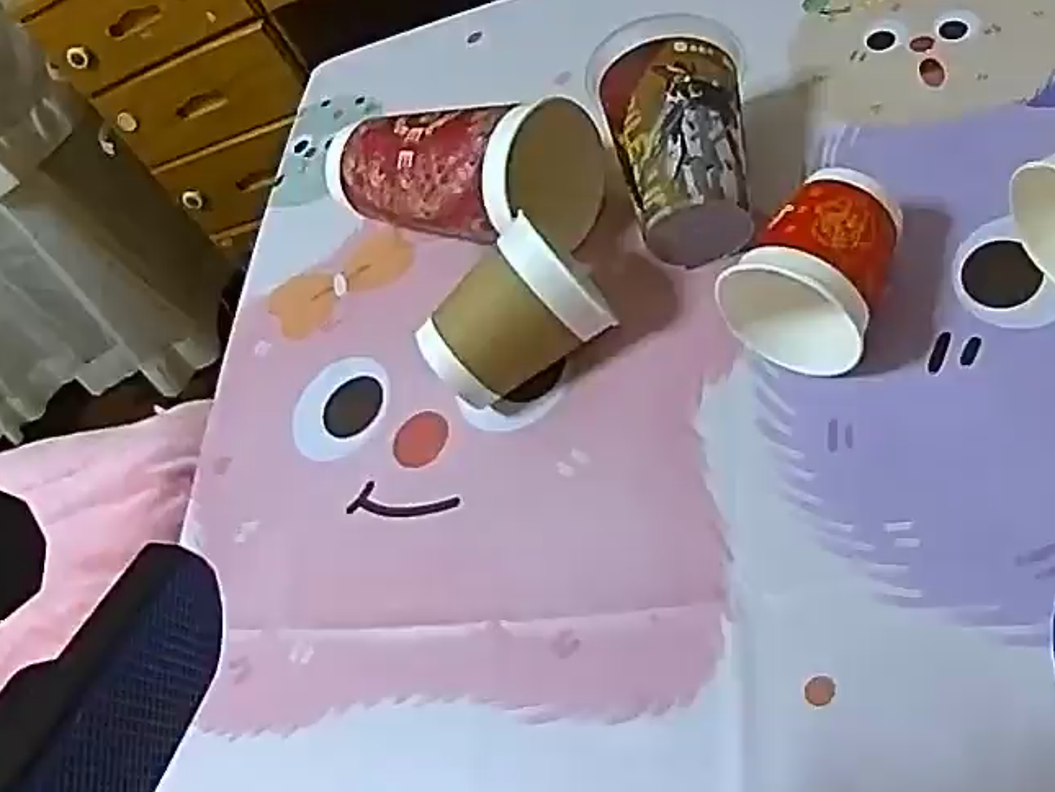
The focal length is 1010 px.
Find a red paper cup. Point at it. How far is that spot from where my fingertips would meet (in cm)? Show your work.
Where the fingertips would meet: at (642, 561), depth ≈ 12.9 cm
Red paper cup: at (800, 300), depth ≈ 46.2 cm
Ahead = object depth - fingertip depth = 46.2 - 12.9 = 33.3 cm
Right of the fingertips ≈ 7.6 cm
Down from the fingertips ≈ -2.9 cm
Straight-line distance = √(ahead² + right² + down²) = √(33.3² + 7.6² + (-2.9)²) = 34.3 cm
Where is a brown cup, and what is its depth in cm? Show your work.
Pixel: (527, 306)
Edge pixels: (448, 386), (573, 261)
Apparent span = √((573 - 448)² + (386 - 261)²) = 177 px
Physical span ≈ 9.1 cm
Depth = focal length × physical span / apparent span = 1010 × 9.1 / 177 = 51.9 cm
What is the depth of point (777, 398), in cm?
48.3
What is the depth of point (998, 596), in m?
0.384
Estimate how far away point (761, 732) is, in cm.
38.4
